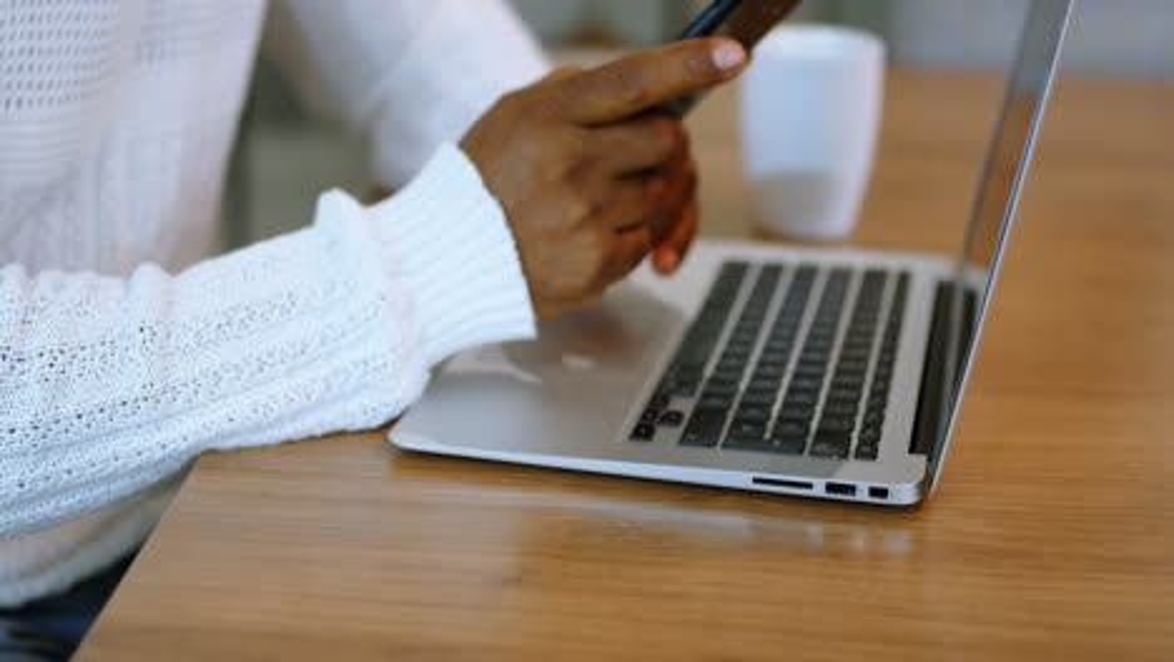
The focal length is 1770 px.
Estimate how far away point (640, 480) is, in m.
0.744
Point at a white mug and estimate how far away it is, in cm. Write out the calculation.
Pixel: (811, 126)
Edge pixels: (801, 236), (824, 26)
Size in the image = sqrt((824 - 801)^2 + (236 - 26)^2) = 211 px
Physical size: about 12.5 cm
Distance from the camera = focal length * physical size / size in the image = 1770 * 12.5 / 211 = 104.9 cm
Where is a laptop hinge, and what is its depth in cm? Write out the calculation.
Pixel: (936, 369)
Edge pixels: (919, 455), (951, 282)
Size in the image = sqrt((951 - 919)^2 + (455 - 282)^2) = 176 px
Physical size: about 7.7 cm
Distance from the camera = focal length * physical size / size in the image = 1770 * 7.7 / 176 = 77.4 cm
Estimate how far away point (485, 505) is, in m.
0.729
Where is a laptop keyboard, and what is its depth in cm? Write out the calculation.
Pixel: (783, 364)
Edge pixels: (630, 437), (904, 314)
Size in the image = sqrt((904 - 630)^2 + (437 - 314)^2) = 300 px
Physical size: about 14.0 cm
Distance from the camera = focal length * physical size / size in the image = 1770 * 14.0 / 300 = 82.6 cm
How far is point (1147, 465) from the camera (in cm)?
76.5
